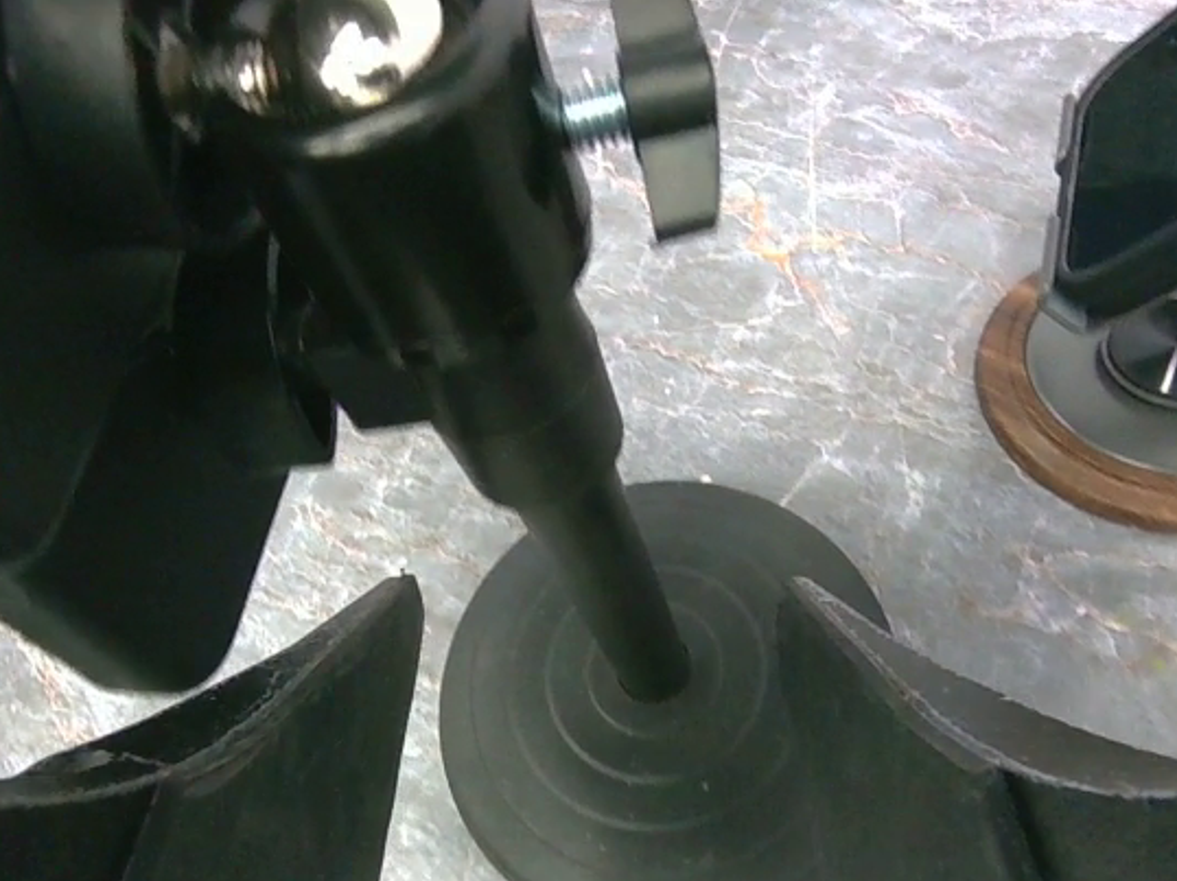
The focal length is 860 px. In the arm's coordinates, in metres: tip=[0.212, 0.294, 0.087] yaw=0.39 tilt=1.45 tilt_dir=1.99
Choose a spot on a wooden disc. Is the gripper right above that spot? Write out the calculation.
Wooden disc: pixel (1127, 492)
Where the gripper would land: (599, 602)
Error right in the picture ~ 0.121 m
Error up in the picture ~ 0.049 m
Picture right, in the arm's axes = (cos(yaw), sin(yaw)) = (cos(0.39), sin(0.39)) = (0.925, 0.380)
Picture up, in the arm's axes = (-sin(yaw), cos(yaw)) = (-0.380, 0.925)
Move = error right * picture right + error up * picture up = 0.121 * (0.925, 0.380) + 0.049 * (-0.380, 0.925) = (0.093, 0.091) m
Target = tip + move = (0.212, 0.294) + (0.093, 0.091) = (0.305, 0.385) m
Length of the move = sqrt(0.093**2 + 0.091**2) = 0.130 m
Lined up (within 0.02 m)? 0.130 >= 0.02, so no
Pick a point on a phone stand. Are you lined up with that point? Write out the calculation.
Phone stand: pixel (1167, 420)
Where the gripper would land: (599, 602)
Error right in the picture ~ 0.134 m
Error up in the picture ~ 0.066 m
Picture right, in the arm's axes = (cos(yaw), sin(yaw)) = (cos(0.39), sin(0.39)) = (0.925, 0.380)
Picture up, in the arm's axes = (-sin(yaw), cos(yaw)) = (-0.380, 0.925)
Move = error right * picture right + error up * picture up = 0.134 * (0.925, 0.380) + 0.066 * (-0.380, 0.925) = (0.099, 0.112) m
Target = tip + move = (0.212, 0.294) + (0.099, 0.112) = (0.311, 0.406) m
Length of the move = sqrt(0.099**2 + 0.112**2) = 0.149 m
Lined up (within 0.02 m)? 0.149 >= 0.02, so no
